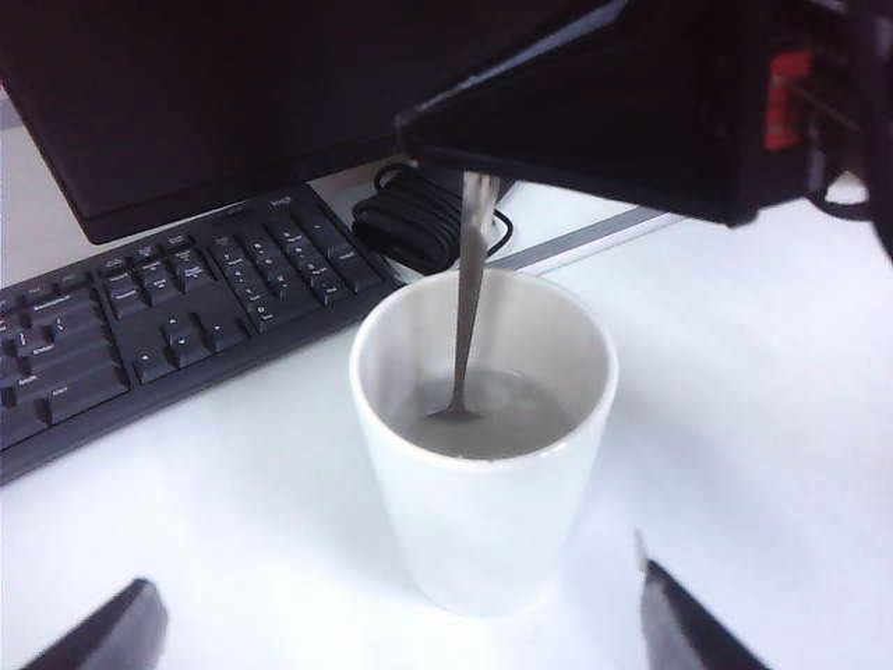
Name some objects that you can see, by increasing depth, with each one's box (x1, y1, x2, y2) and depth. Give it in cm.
- white cup: [349, 269, 618, 616], 20.3 cm
- black monitor: [0, 0, 592, 243], 28.6 cm
- black keyboard: [0, 186, 398, 483], 34.5 cm
- black cable bundle: [353, 163, 513, 275], 40.6 cm

